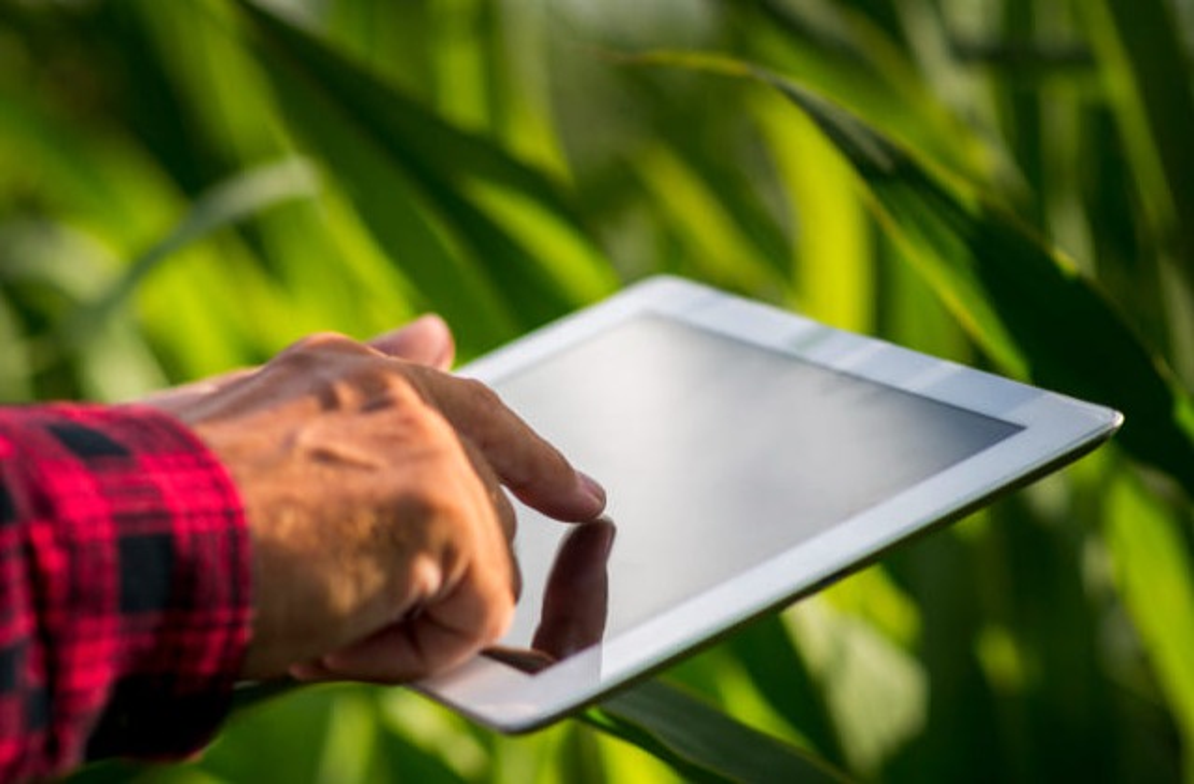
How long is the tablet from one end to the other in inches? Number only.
9.1
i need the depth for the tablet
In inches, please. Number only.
39.8
